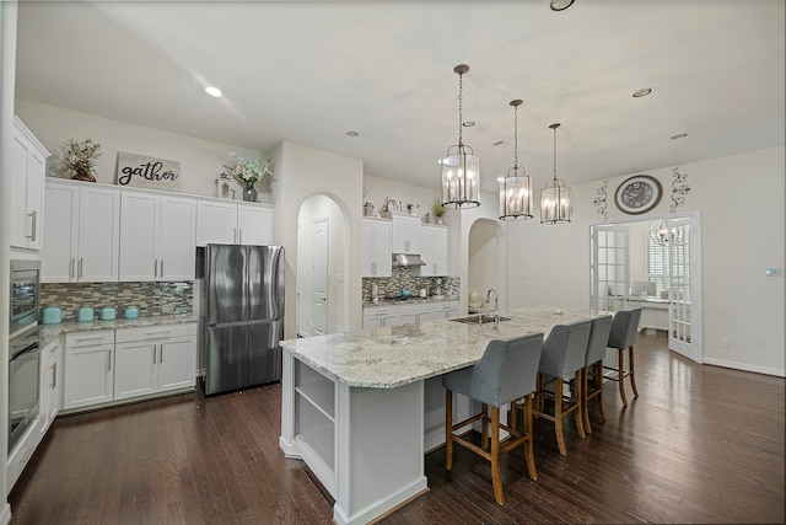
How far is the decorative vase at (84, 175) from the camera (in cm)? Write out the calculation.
Endpoints: (71, 176), (96, 181)
Physical span ≈ 24.3 cm
Span in the image = √((96 − 71)² + (181 − 176)²) = 25 px
Focal length ≈ 340 px
Distance from the camera = focal length × physical span ÷ span in the image = 340 × 24.3 ÷ 25 = 330.5 cm
